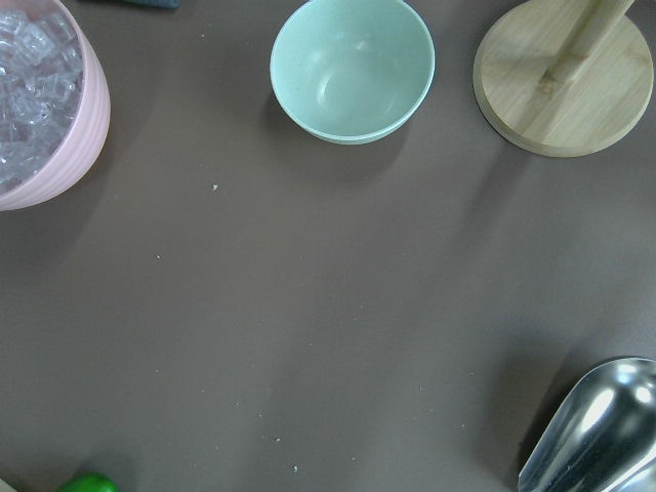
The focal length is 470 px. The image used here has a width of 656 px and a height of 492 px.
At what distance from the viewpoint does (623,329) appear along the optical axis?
15.11 inches

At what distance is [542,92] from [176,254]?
1.166ft

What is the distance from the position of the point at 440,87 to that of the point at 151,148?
0.278m

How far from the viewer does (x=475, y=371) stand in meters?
0.391

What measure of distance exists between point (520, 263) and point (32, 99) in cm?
44.2

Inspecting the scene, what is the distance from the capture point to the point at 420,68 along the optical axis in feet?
1.284

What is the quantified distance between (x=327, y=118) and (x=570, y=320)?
271 mm

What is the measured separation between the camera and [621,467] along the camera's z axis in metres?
0.353

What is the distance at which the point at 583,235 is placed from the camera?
399 millimetres

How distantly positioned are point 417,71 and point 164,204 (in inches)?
10.12

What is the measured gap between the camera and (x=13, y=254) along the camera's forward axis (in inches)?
17.86

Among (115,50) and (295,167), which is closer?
(295,167)

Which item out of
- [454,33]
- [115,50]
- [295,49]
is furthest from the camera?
[115,50]

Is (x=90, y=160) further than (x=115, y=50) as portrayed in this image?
No

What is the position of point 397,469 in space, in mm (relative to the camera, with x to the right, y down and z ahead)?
(55, 184, 386)

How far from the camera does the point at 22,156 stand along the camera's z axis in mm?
402

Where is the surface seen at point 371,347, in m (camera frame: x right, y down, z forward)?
(0.036, 0.088, 0.403)

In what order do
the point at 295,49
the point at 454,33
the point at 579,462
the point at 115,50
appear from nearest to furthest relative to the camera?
the point at 579,462 < the point at 295,49 < the point at 454,33 < the point at 115,50

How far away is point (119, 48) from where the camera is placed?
0.478m

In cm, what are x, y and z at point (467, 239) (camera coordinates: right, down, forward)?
(12.0, -0.4, 40.9)

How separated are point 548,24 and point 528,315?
0.258 metres

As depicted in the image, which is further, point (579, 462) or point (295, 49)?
point (295, 49)

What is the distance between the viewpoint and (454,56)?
43.8 cm
